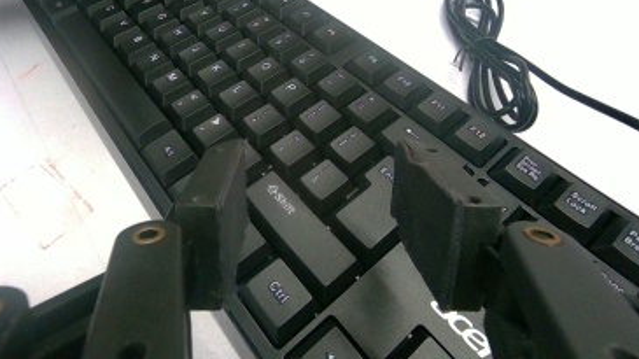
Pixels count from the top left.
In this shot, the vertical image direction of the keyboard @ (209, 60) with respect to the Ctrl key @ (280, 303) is up.
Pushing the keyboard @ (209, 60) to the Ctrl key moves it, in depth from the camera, closer
